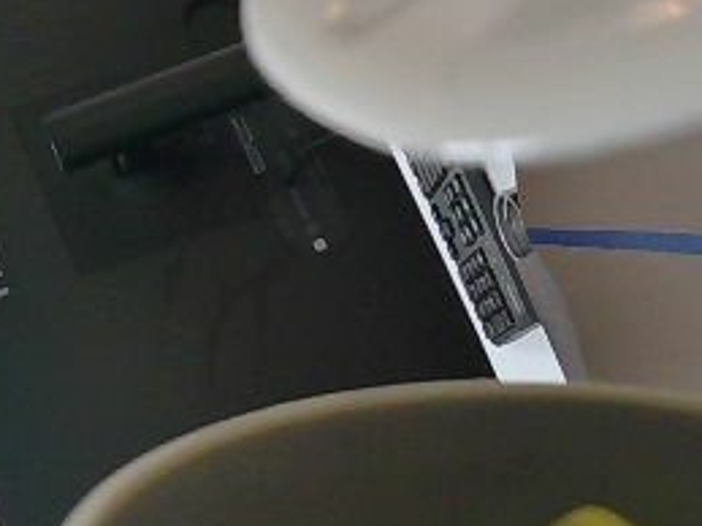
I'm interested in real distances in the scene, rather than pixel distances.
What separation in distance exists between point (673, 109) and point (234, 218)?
69.5cm

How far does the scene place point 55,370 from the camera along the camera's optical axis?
75.6 centimetres

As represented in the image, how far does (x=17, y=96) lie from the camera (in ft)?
2.665

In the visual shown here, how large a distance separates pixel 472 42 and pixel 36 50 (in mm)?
732

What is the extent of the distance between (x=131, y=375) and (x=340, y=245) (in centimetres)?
15.6

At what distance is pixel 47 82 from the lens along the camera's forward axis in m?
0.819

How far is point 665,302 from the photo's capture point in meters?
0.602

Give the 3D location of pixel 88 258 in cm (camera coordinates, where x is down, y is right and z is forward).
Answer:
(-0.2, -16.1, 78.1)

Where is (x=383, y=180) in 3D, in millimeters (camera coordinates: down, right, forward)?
(-54, 22, 829)

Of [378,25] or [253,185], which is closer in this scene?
[378,25]

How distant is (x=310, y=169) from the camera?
82.3 cm

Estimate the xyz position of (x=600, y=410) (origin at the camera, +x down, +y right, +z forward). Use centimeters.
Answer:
(1.7, 2.9, 14.4)

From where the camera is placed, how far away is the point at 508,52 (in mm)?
131

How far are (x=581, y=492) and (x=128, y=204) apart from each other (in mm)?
676

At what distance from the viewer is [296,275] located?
797 millimetres

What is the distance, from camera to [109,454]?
2.440 ft

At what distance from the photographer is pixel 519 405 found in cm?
14.6

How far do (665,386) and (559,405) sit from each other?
1.687ft

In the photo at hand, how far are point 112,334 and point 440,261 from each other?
0.213 m
